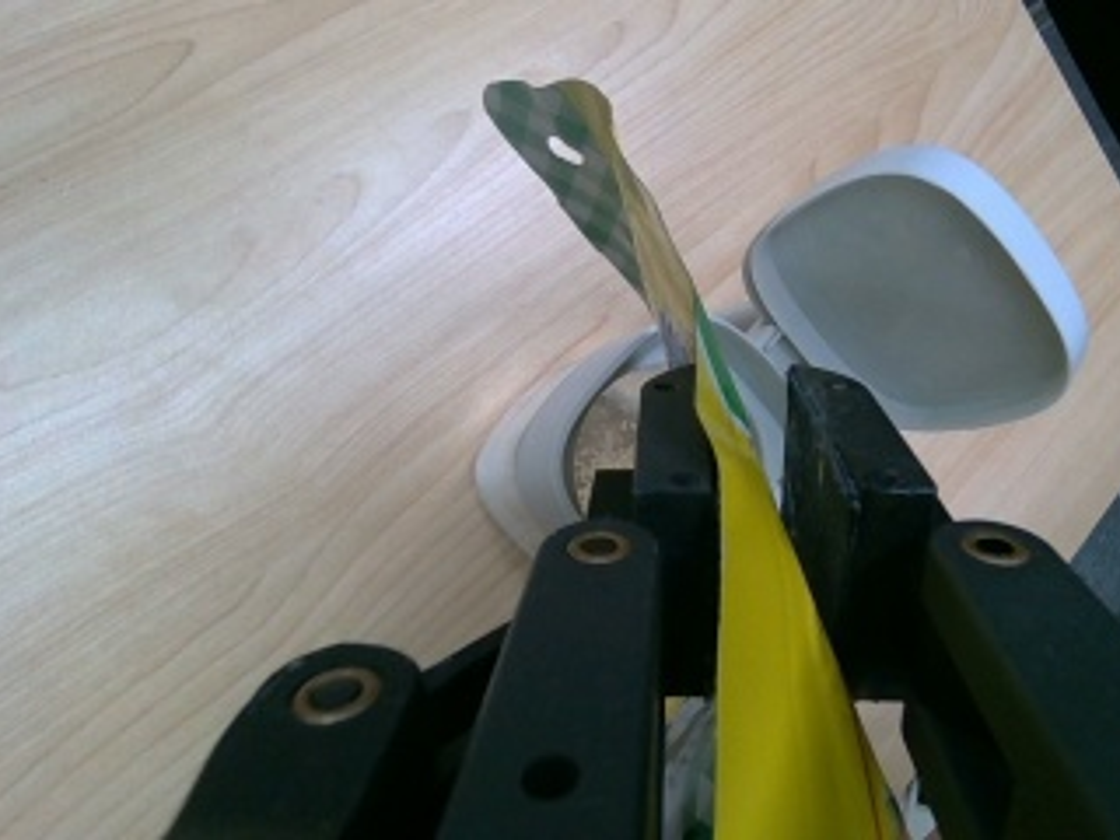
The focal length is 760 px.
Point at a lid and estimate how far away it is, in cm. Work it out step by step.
Pixel: (904, 278)
Opposite edges: (824, 180), (1023, 410)
Apparent size = √((1023 - 824)² + (410 - 180)²) = 304 px
Real size ≈ 7.3 cm
Depth = focal length × real size / apparent size = 760 × 7.3 / 304 = 18.2 cm
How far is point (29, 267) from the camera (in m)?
0.229
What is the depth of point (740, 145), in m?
0.344
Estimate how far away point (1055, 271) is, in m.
0.160
